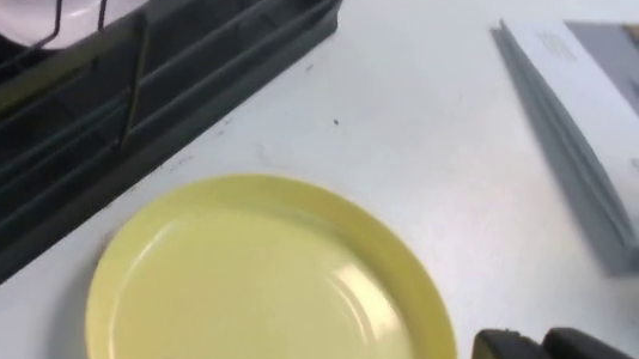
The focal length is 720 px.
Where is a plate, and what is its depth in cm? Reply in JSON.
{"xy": [268, 335], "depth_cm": 35.8}
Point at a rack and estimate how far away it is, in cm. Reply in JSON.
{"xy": [54, 174], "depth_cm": 37.6}
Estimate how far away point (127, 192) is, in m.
0.397
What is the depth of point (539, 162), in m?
0.460
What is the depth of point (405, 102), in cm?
47.1
